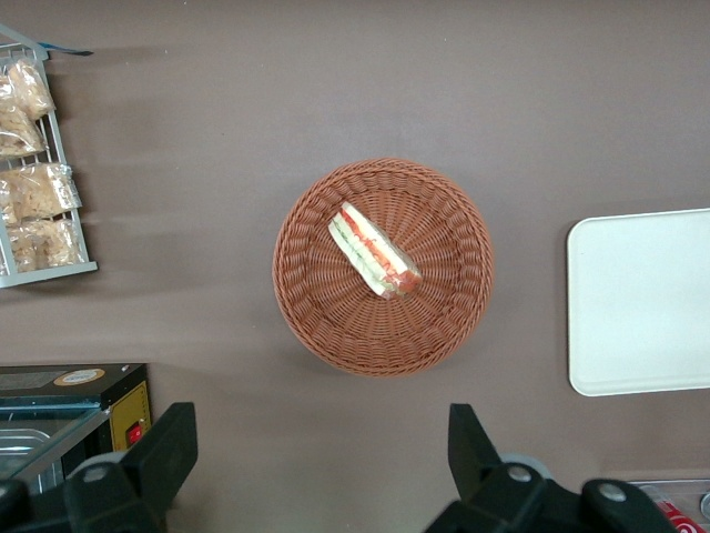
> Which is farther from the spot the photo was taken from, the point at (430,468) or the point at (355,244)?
the point at (430,468)
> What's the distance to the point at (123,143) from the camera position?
around 61 centimeters
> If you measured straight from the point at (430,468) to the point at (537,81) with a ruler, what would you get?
around 59 centimeters
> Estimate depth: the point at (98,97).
around 60 centimeters
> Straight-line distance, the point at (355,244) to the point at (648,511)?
around 47 centimeters
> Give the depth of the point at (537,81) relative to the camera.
around 59 centimeters
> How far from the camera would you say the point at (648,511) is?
around 9 centimeters
